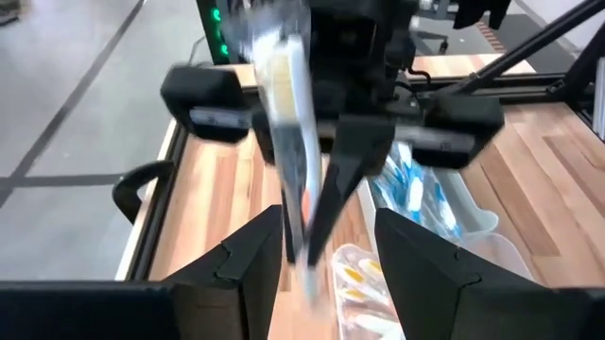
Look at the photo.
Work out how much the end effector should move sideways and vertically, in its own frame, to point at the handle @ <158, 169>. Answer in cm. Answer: Left 23.8 cm and down 10.0 cm.
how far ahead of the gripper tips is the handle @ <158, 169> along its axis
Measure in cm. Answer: 34.7 cm.
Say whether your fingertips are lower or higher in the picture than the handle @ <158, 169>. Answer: Lower.
